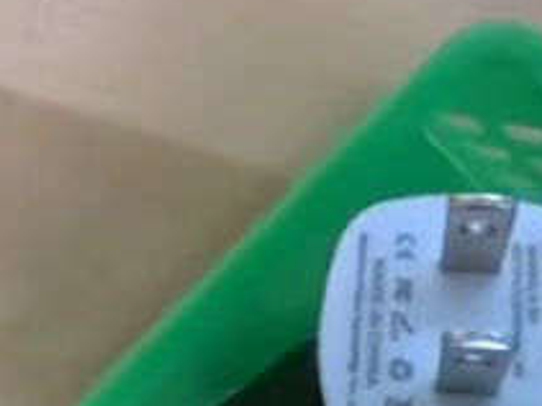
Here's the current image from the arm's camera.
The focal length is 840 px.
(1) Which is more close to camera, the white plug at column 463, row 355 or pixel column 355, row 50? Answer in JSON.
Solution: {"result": "white plug at column 463, row 355"}
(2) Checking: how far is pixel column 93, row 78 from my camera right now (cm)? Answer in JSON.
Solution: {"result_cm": 14.9}
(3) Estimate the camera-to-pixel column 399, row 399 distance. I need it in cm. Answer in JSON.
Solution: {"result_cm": 8.2}
